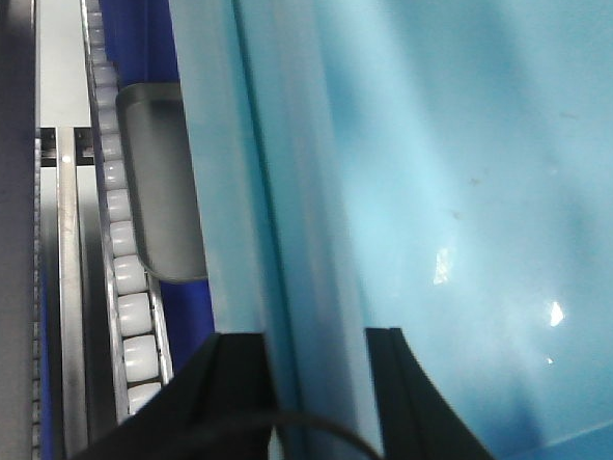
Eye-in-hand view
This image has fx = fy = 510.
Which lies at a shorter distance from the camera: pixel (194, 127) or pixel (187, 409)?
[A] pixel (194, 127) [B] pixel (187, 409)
[B]
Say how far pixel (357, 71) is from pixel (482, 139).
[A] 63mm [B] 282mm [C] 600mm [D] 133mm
[A]
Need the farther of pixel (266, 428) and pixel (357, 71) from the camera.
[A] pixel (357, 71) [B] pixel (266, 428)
[A]
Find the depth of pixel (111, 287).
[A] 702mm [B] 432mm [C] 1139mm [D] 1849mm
[B]
